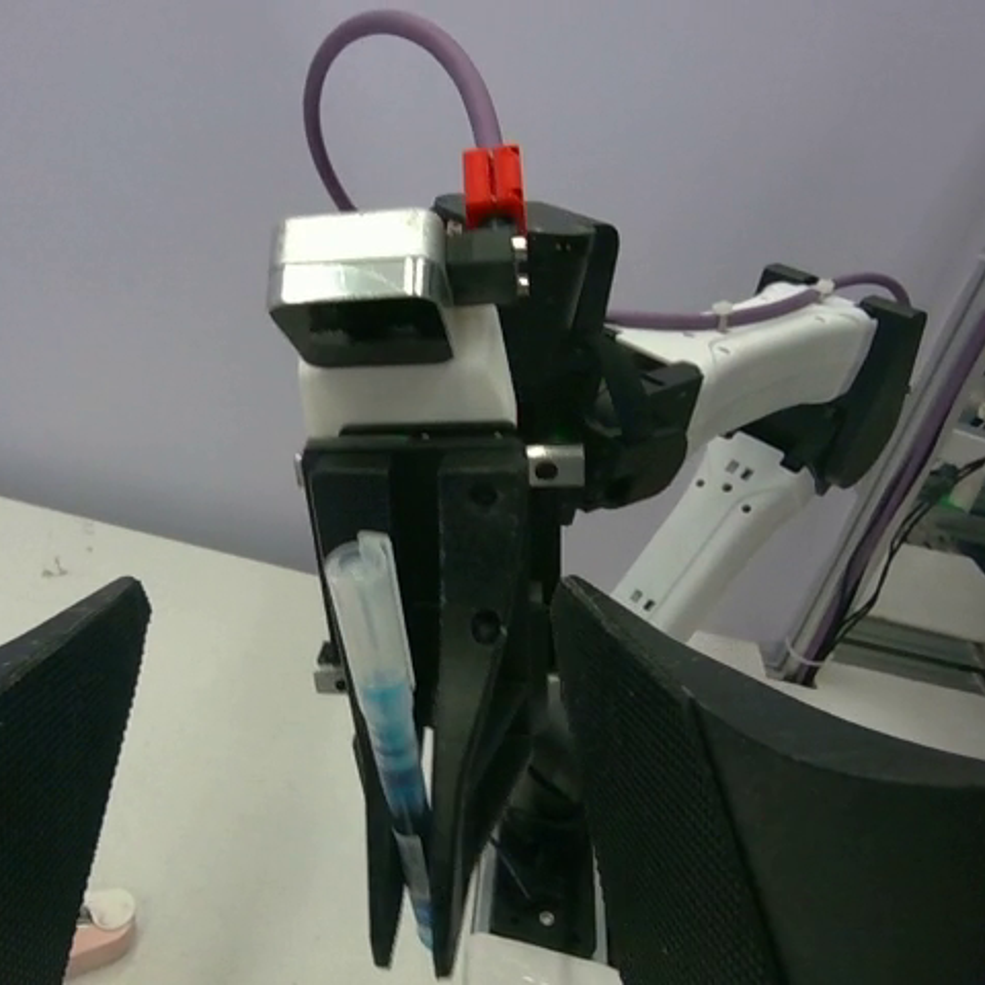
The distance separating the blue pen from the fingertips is 5.1 cm.
